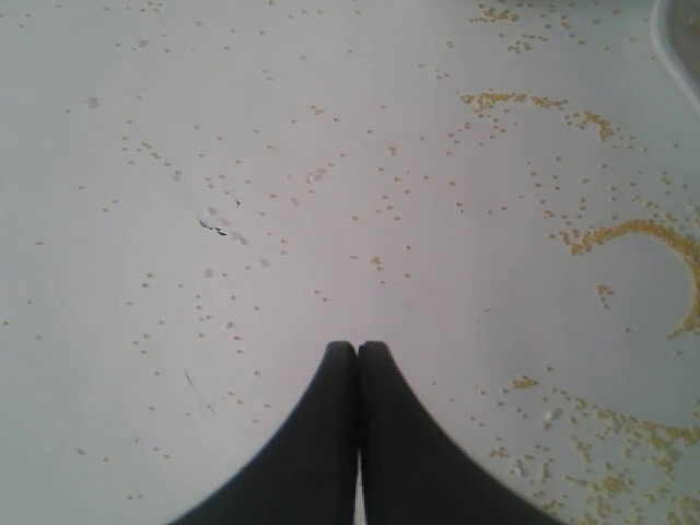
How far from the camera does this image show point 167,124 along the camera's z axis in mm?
259

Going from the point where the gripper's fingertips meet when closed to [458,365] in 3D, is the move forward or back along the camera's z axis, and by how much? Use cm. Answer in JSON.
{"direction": "forward", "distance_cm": 11.4}

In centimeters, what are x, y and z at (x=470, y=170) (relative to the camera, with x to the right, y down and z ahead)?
(5.5, -3.1, 24.2)

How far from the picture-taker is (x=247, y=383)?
243 millimetres

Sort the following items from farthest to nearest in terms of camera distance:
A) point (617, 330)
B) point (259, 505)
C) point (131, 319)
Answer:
point (131, 319), point (617, 330), point (259, 505)

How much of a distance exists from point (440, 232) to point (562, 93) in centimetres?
8.2

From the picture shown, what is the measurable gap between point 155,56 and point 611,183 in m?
0.219

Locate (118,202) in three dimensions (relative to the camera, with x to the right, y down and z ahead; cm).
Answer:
(-10.9, -1.7, 25.8)

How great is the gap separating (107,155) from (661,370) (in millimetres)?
265

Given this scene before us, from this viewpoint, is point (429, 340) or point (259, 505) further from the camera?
point (429, 340)

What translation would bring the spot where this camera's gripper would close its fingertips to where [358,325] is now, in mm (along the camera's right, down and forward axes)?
(3, 7, 121)

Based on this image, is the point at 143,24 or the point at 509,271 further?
the point at 143,24

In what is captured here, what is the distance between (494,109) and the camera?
24.3cm

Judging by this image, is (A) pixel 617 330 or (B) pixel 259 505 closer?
(B) pixel 259 505

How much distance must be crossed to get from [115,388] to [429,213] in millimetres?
165

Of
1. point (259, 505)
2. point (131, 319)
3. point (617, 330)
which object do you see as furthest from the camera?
point (131, 319)

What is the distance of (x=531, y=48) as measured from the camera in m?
0.245

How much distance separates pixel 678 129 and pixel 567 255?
0.072 meters

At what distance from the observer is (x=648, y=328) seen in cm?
22.7

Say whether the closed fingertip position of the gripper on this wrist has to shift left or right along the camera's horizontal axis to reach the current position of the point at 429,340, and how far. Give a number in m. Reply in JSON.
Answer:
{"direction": "right", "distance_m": 0.034}

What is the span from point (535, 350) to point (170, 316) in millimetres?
164

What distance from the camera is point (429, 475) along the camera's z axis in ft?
0.226

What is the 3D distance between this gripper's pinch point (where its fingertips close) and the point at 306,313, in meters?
0.125

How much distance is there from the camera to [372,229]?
0.244m

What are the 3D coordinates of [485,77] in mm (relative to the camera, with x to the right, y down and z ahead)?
(62, -73, 245)

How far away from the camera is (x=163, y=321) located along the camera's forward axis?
9.84 inches

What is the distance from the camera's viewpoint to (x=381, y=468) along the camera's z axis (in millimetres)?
71
